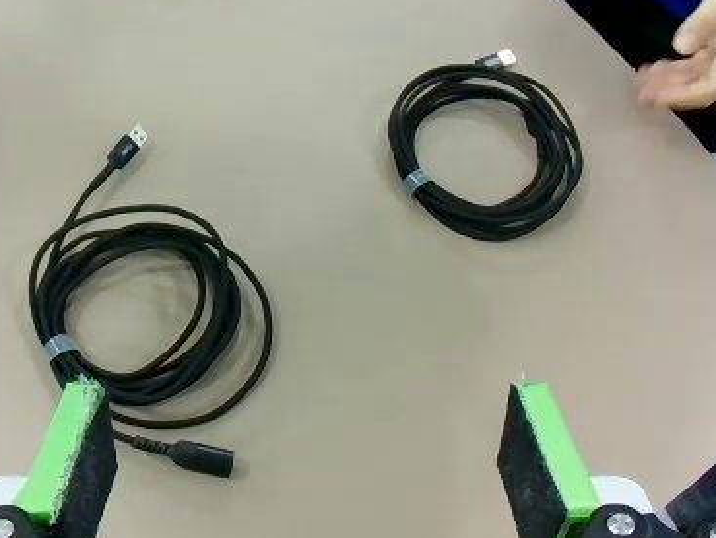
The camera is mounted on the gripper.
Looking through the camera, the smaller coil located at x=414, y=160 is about 47 cm away.
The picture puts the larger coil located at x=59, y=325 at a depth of 39 cm.
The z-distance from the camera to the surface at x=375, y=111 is 51 cm.
